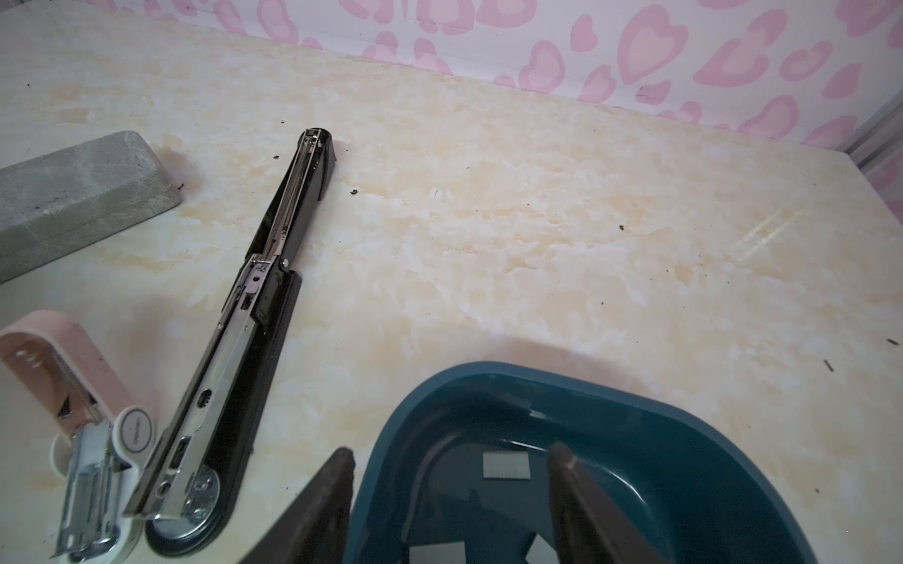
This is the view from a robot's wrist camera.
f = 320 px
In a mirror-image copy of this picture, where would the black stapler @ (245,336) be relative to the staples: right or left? Right.
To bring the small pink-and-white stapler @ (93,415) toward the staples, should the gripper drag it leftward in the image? No.
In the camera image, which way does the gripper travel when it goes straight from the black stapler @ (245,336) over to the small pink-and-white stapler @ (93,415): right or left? Left.
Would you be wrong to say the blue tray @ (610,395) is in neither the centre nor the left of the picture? No.
